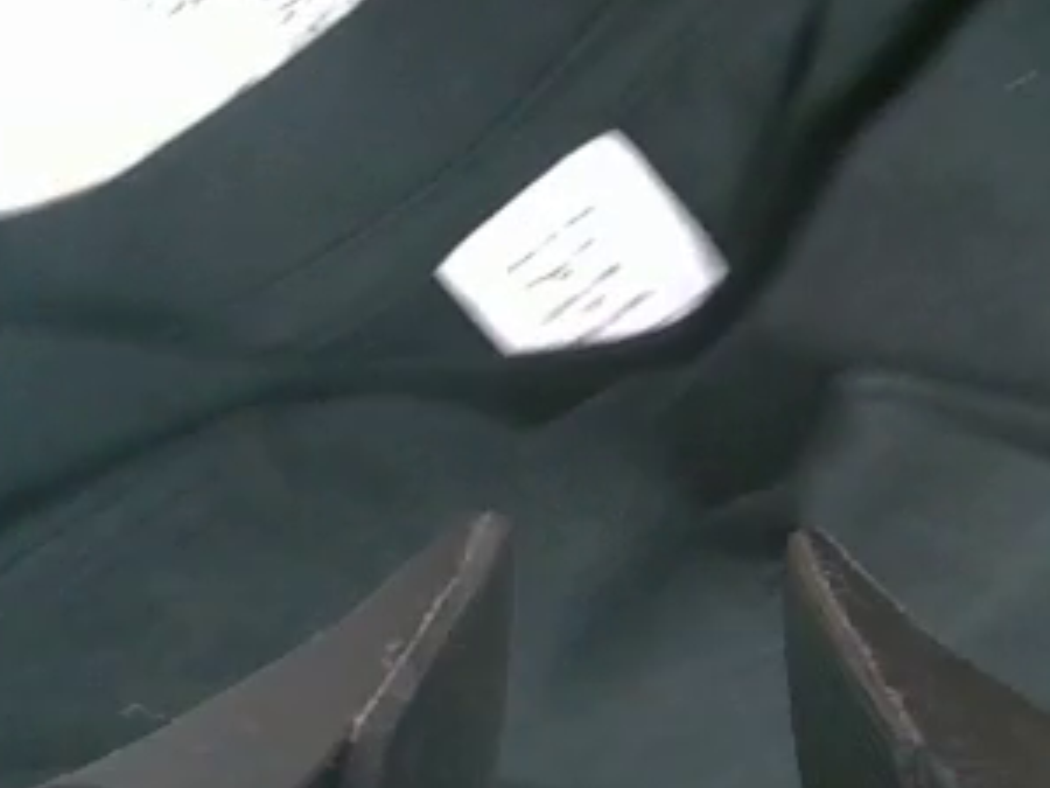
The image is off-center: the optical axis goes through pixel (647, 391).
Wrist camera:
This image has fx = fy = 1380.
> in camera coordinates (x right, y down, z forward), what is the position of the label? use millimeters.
-8, -18, 191
